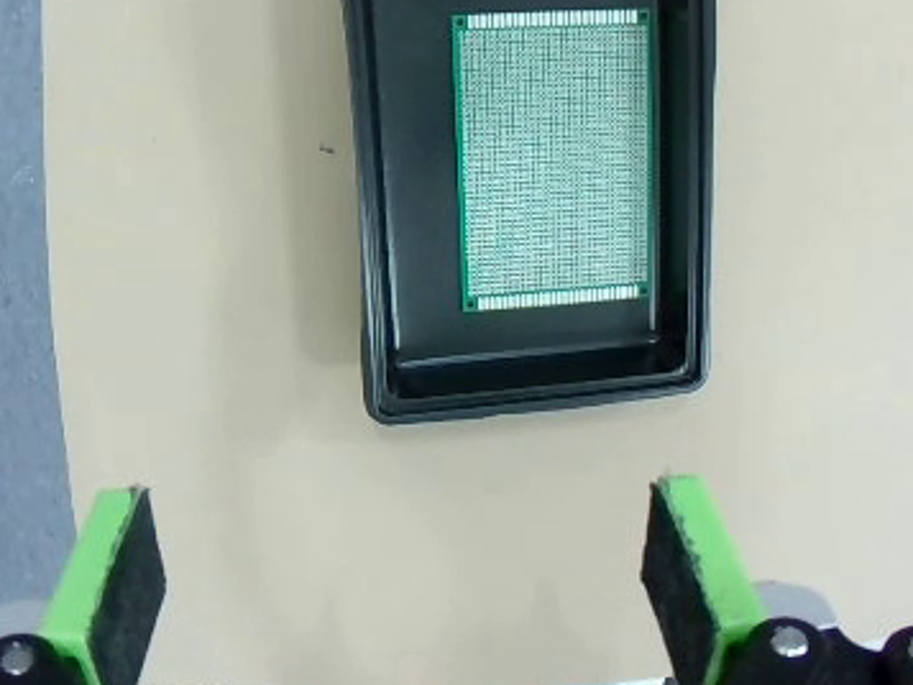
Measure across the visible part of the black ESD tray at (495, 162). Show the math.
Physical span ~ 13.1 cm
Edge pixels: (360, 171), (709, 148)
Span in the image = sqrt((709 - 360)**2 + (171 - 148)**2) = 350 px
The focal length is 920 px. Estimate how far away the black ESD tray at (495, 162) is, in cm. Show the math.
Depth = focal length * physical span / span in the image = 920 * 13.1 / 350 = 34.4 cm
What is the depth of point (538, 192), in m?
0.36
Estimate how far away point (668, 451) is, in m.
0.40
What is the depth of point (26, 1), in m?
1.13
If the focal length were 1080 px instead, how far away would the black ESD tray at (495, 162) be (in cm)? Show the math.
Depth = focal length * physical span / span in the image = 1080 * 13.1 / 350 = 40.4 cm
